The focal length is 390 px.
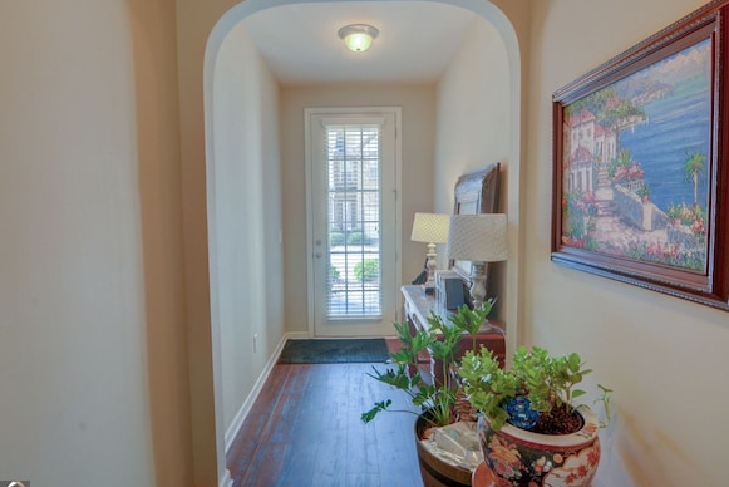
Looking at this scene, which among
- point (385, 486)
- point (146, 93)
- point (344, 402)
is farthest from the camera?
point (344, 402)

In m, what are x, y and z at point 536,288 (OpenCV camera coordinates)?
(0.66, 0.17, 1.52)

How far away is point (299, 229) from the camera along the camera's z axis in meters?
3.94

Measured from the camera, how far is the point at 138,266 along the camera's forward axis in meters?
1.30

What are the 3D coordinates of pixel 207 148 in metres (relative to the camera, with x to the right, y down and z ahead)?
(-0.66, -0.40, 1.63)

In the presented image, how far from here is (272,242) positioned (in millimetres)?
3512

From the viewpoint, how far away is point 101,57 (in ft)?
3.61

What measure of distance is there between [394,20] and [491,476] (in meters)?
2.49

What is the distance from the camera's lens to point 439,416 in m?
1.42

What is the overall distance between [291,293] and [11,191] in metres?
3.24

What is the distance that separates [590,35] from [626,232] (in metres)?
0.60

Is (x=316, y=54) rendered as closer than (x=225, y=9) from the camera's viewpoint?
No

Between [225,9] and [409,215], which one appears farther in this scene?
[409,215]

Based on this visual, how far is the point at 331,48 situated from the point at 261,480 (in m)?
2.80

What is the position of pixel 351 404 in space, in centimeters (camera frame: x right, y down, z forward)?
(-9, 112, 273)

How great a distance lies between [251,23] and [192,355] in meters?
2.10

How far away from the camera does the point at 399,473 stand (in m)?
2.03

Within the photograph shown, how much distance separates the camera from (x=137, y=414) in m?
1.29

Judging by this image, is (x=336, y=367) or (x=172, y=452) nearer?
(x=172, y=452)

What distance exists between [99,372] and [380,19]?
2.40 m

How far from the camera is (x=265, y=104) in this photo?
3227 mm

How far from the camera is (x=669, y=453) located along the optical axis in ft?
2.97

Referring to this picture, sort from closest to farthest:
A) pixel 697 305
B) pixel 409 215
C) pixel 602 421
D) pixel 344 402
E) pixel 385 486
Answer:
pixel 697 305 < pixel 602 421 < pixel 385 486 < pixel 344 402 < pixel 409 215
